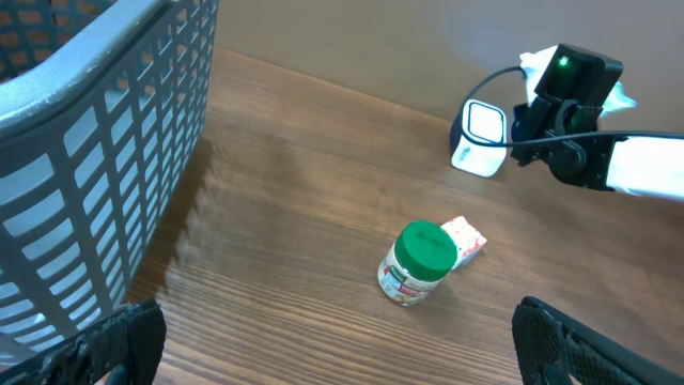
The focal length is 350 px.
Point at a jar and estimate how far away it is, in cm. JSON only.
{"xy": [417, 265], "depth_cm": 36.3}
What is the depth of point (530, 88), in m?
0.478
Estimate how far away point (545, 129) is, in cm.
41.8
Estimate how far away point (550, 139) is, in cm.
39.4
